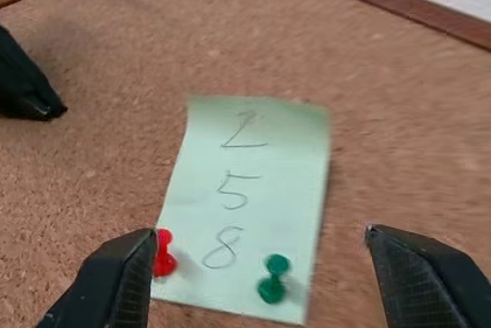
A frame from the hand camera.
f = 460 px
How wide must the gripper open to fit around the pale green square paper note? Tell me briefly.
Close to 5 centimetres.

What's the camera depth reading for the green-headed pushpin? Tell me briefly.
12 centimetres, roughly.

I'd like to know the distance between the pale green square paper note and the green-headed pushpin. Tell me briefly.
Roughly 3 centimetres.

